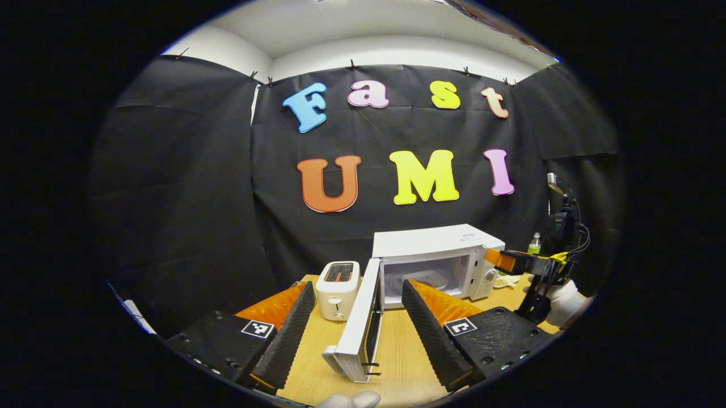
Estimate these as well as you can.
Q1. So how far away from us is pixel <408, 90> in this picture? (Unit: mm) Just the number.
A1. 763

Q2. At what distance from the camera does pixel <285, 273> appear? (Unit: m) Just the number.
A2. 0.811

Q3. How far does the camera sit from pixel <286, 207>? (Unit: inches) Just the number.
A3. 31.1

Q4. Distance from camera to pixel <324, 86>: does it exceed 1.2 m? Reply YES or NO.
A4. NO

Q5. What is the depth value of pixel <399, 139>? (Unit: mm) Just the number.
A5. 790

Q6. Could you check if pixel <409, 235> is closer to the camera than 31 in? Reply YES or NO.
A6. YES

